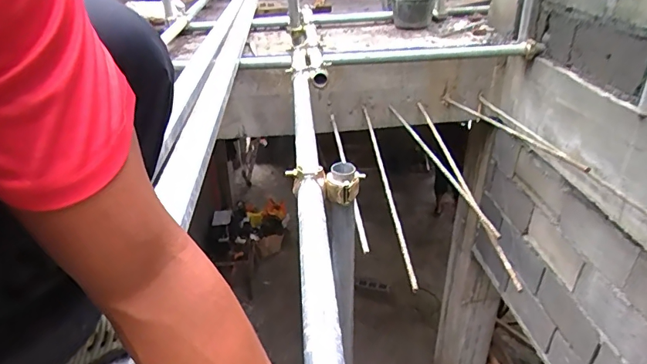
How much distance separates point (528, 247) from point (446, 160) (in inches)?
32.02

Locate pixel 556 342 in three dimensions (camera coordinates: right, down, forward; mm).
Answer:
(1242, 855, 2345)

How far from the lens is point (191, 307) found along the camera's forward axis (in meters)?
0.310

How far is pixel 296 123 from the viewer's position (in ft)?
3.837

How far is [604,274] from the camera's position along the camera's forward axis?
6.416 ft

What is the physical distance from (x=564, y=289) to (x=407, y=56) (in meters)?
1.442

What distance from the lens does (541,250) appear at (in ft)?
7.607

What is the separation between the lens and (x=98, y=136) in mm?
256

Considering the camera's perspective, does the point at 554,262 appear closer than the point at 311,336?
No

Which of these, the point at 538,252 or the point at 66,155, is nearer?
the point at 66,155

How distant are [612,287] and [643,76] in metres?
0.958

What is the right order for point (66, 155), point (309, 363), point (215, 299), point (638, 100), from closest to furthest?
1. point (66, 155)
2. point (215, 299)
3. point (309, 363)
4. point (638, 100)

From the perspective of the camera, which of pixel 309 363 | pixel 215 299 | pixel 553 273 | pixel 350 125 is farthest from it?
pixel 350 125

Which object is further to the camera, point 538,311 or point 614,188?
point 538,311

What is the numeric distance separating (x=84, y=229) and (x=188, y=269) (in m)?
0.077

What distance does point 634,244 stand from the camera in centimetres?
170.7

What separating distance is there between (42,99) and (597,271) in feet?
7.507

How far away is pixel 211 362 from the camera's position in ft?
1.020

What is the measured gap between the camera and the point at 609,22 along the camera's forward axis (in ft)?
7.195

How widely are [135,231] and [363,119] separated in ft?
8.373

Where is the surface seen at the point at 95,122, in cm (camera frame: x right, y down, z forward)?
(-13.2, -3.5, 25.5)

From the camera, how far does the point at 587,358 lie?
2.091 meters

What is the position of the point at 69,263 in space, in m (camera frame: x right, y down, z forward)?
(-0.164, 0.052, 0.283)
